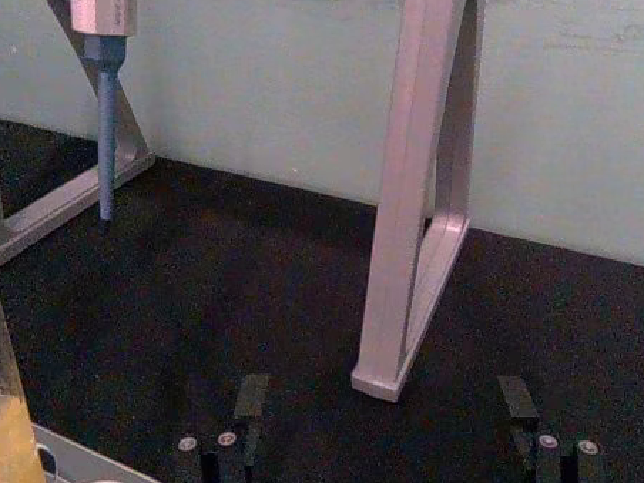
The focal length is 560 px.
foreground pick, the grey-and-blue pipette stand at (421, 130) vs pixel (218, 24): the grey-and-blue pipette stand at (421, 130)
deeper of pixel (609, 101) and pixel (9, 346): pixel (609, 101)
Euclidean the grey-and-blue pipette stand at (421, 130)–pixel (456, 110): 10.3 centimetres
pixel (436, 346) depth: 32.2 centimetres
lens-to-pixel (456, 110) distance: 32.7 centimetres
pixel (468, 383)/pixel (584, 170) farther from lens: pixel (584, 170)
